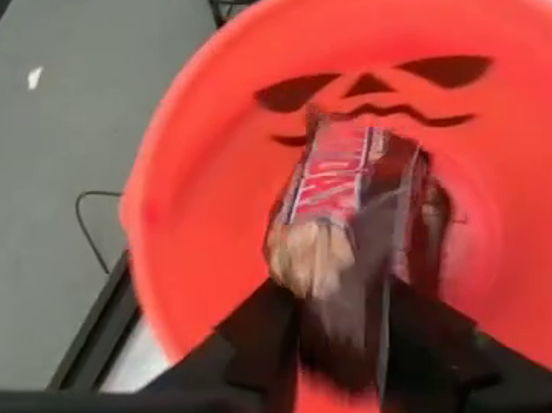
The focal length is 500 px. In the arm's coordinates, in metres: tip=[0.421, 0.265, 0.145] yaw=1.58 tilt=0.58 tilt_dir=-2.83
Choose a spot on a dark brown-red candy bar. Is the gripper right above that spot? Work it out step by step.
Dark brown-red candy bar: pixel (350, 199)
Spot straight below the gripper: (331, 298)
Gap right in the image ≈ 0.006 m
Gap up in the image ≈ 0.018 m
Image right, in the arm's axes = (cos(yaw), sin(yaw)) = (cos(1.58), sin(1.58)) = (-0.009, 1.000)
Image up, in the arm's axes = (-sin(yaw), cos(yaw)) = (-1.000, -0.009)
Move = gap right × image right + gap up × image up = 0.006 × (-0.009, 1.000) + 0.018 × (-1.000, -0.009) = (-0.018, 0.006) m
Goal = tip + move = (0.421, 0.265) + (-0.018, 0.006) = (0.403, 0.271) m
Distance to move = √((-0.018)² + 0.006²) = 0.019 m
Lined up (within 0.02 m)? 0.019 < 0.02, so yes
